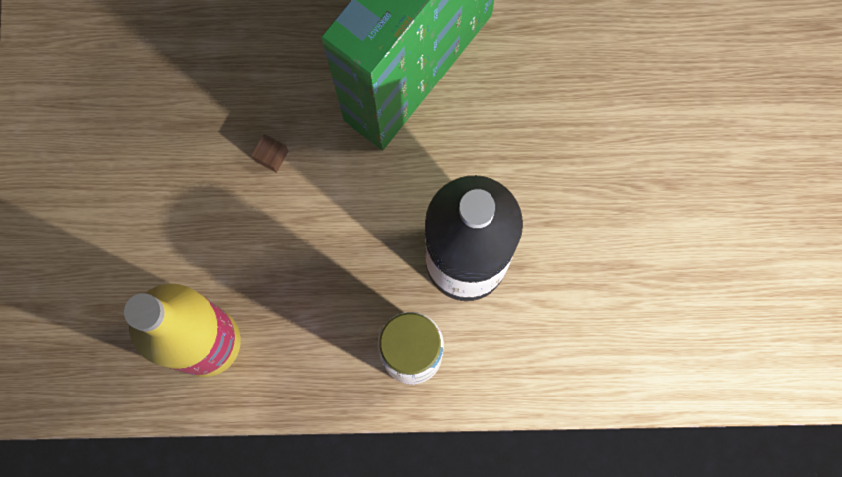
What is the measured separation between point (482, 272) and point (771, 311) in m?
0.39

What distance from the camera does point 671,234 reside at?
136.1 cm

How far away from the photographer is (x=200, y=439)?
195.1 centimetres

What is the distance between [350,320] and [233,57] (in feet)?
1.05

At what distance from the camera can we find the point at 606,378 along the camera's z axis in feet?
4.39

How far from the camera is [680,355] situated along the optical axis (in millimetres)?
1340

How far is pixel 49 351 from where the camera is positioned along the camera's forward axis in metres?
1.34

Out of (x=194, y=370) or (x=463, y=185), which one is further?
(x=194, y=370)

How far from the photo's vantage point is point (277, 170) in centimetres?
137.2

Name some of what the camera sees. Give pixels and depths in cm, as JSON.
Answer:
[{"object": "bottle", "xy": [471, 237], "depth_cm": 108.1}, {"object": "block", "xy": [270, 153], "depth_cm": 135.0}]

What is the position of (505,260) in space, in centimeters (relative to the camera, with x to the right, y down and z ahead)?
(7.6, 2.0, 112.5)

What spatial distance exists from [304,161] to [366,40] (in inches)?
11.99

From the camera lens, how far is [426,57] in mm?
1246

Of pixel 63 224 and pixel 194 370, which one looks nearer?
pixel 194 370

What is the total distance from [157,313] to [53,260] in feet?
1.19

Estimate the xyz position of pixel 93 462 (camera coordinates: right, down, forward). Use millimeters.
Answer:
(-505, 345, 1946)

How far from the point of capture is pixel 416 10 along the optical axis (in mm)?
1101

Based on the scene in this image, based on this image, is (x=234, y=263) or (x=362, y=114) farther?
(x=234, y=263)
